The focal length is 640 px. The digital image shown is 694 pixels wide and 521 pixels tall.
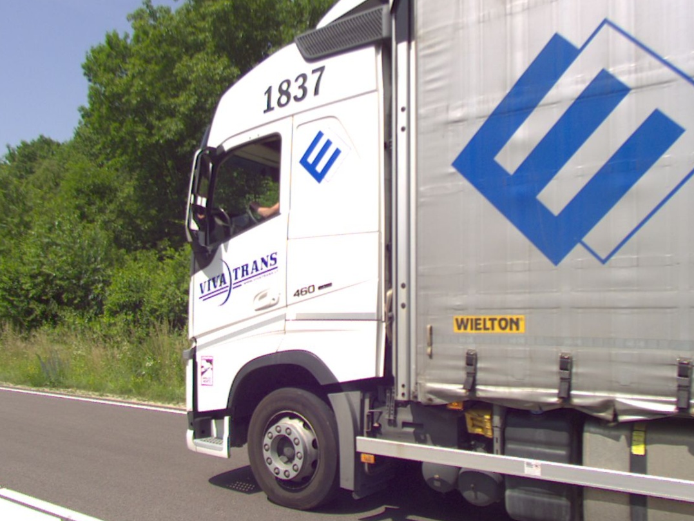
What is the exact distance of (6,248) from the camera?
24.0 m

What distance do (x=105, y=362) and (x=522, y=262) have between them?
1557 cm

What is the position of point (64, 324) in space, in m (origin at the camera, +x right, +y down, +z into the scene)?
(-10.95, 2.39, 24.56)

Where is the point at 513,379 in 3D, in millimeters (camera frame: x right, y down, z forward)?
(980, 683, 3781)

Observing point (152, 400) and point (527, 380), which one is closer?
point (527, 380)

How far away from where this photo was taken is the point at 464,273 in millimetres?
4543

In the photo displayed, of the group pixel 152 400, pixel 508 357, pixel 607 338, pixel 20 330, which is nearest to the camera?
pixel 607 338

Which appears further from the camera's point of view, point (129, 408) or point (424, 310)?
point (129, 408)

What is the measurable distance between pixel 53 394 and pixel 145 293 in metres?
7.65

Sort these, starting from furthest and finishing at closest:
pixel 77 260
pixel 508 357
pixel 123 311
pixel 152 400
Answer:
pixel 77 260 → pixel 123 311 → pixel 152 400 → pixel 508 357

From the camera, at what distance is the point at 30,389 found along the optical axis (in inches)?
547

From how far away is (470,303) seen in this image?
4465 millimetres

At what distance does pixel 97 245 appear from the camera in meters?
21.9

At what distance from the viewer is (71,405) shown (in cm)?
1070

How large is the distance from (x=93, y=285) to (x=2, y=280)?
188 inches

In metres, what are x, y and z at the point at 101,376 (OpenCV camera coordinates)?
(-6.11, 2.81, 15.67)

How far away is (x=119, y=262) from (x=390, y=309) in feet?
66.4

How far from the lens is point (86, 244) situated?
72.1ft

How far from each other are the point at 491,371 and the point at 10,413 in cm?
884

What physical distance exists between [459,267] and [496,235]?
625 millimetres

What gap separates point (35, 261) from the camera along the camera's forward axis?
73.8ft

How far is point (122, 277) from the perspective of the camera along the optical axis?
19980 mm

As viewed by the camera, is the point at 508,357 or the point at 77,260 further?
the point at 77,260
